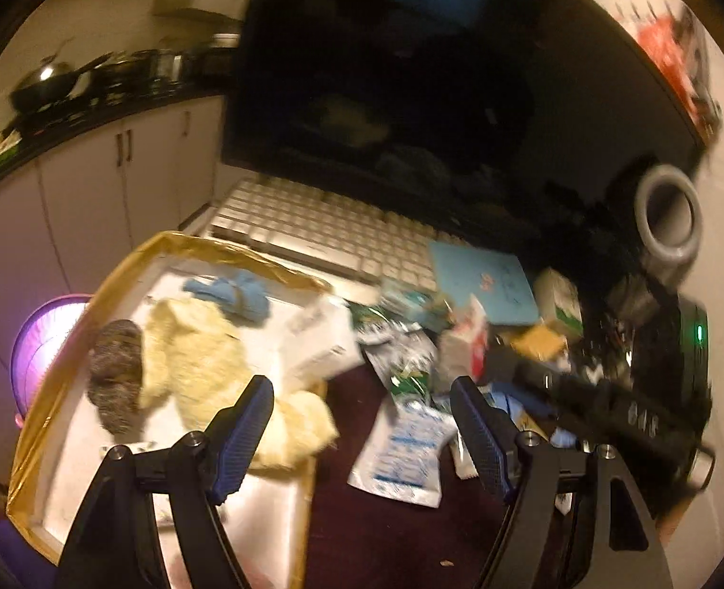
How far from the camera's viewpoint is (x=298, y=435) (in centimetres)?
15.7

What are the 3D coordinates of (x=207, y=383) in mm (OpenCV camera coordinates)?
(-92, 52, 152)

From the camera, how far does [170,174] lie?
1.02 meters

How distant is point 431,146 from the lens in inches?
13.35

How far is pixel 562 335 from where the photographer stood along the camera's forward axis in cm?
34.1

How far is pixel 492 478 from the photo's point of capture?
0.07 metres

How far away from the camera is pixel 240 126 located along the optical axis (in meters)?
0.33

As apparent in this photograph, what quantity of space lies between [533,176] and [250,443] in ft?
1.41

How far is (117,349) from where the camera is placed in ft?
0.46

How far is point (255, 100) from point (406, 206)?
256 mm

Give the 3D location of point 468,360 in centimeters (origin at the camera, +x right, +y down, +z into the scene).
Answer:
(9.4, 5.8, 24.1)

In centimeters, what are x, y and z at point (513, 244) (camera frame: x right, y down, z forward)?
(23.2, -7.6, 40.4)

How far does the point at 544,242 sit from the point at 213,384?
1.504 ft

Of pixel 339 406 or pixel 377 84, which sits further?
pixel 377 84

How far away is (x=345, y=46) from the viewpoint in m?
0.26

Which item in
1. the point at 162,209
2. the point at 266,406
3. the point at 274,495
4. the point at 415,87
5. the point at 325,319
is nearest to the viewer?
the point at 266,406

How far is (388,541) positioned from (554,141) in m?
0.47

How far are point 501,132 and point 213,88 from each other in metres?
1.44

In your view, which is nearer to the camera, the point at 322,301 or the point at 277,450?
the point at 277,450

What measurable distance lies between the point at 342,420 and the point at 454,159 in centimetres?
33.5

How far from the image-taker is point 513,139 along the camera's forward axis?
0.31 m

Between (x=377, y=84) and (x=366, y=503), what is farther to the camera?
(x=377, y=84)

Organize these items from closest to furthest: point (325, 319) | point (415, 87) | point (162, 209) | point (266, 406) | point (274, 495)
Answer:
1. point (266, 406)
2. point (274, 495)
3. point (325, 319)
4. point (415, 87)
5. point (162, 209)
